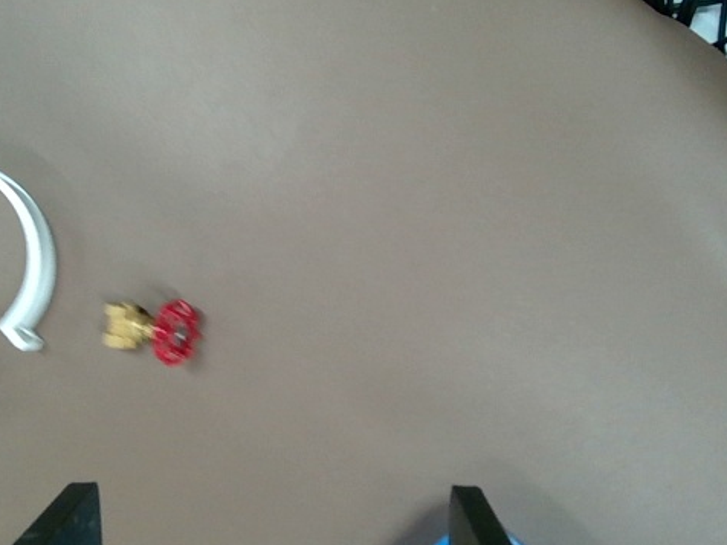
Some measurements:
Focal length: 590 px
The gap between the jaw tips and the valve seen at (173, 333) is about 12.1 in.
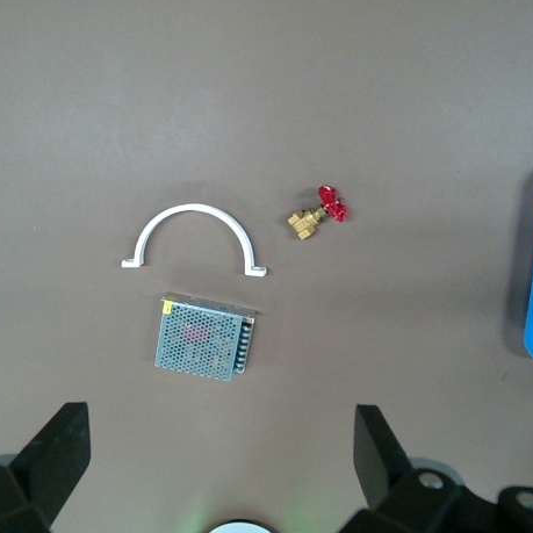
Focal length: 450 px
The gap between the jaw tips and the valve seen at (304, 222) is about 17.6 in.
